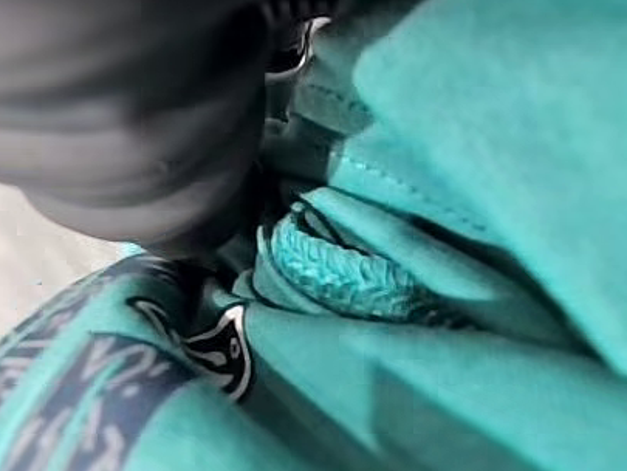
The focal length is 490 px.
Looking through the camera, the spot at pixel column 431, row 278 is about 0.074 m away.
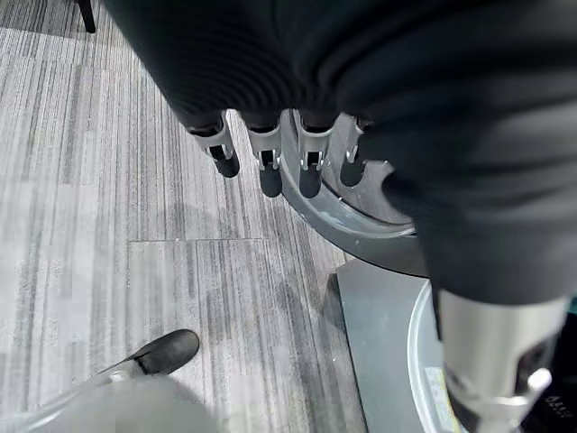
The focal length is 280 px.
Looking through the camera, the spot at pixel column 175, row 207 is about 0.562 m away.
